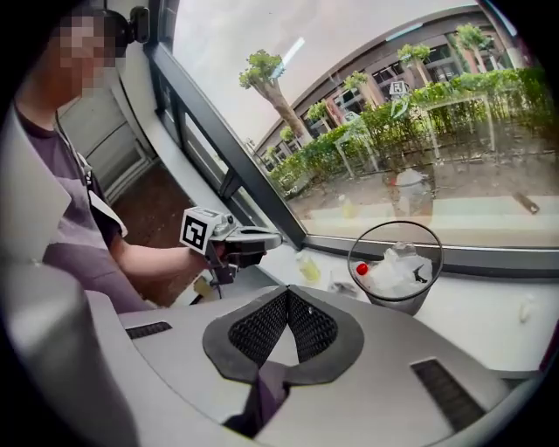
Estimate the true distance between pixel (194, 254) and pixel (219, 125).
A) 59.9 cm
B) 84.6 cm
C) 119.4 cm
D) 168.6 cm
A) 59.9 cm
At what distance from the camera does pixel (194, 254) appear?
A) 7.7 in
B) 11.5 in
B) 11.5 in
